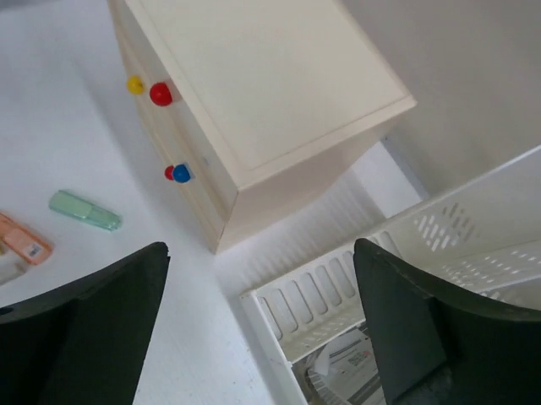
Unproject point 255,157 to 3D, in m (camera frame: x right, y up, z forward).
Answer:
(-0.011, 0.032, 0.225)

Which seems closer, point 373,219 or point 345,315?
point 345,315

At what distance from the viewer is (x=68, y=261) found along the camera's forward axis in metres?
0.395

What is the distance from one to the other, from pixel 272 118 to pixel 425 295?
181 mm

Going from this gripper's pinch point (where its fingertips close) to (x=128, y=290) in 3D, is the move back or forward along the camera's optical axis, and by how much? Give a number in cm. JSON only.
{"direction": "back", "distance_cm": 3.9}

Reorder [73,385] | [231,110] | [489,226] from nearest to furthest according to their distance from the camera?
[73,385], [231,110], [489,226]

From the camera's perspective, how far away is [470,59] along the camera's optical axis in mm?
402

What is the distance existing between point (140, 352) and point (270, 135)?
15.9 cm

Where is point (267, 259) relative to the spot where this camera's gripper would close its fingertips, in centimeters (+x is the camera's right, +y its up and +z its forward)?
(-0.1, -5.4, 30.2)

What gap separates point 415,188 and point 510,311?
1.676 feet

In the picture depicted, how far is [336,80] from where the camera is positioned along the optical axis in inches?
10.33

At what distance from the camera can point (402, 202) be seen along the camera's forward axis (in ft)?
1.735

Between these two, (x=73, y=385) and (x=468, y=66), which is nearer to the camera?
(x=73, y=385)

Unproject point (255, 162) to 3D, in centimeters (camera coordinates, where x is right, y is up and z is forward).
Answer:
(-1.1, 2.8, 22.4)

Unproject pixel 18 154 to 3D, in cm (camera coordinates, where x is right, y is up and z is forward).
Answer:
(-32.2, 6.4, 41.9)

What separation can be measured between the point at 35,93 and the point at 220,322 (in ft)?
1.302

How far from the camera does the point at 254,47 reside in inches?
10.06

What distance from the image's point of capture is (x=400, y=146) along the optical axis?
563 mm

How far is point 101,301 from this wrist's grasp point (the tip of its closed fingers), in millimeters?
71

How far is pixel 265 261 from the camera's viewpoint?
1.474ft

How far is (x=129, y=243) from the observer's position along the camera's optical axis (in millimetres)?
417

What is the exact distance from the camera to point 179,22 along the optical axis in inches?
9.75

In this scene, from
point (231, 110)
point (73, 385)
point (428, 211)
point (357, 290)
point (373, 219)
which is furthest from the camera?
point (373, 219)

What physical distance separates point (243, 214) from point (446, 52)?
0.348m

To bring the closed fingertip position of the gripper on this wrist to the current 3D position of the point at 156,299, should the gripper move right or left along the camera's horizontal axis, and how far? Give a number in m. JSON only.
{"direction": "left", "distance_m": 0.042}

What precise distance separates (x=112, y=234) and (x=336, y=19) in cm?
34.7
